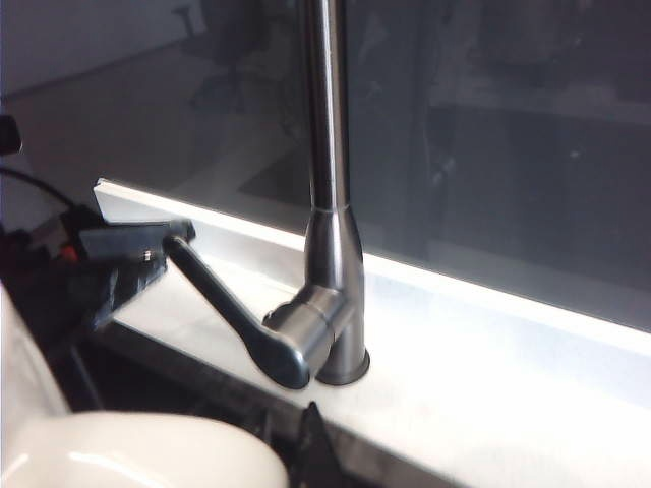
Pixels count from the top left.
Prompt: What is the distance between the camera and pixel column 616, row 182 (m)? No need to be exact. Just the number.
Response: 0.27

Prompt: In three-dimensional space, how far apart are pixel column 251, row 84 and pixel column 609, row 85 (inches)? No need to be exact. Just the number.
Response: 9

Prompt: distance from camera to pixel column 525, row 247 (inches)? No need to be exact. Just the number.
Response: 12

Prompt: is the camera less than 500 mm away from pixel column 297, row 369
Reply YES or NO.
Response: YES

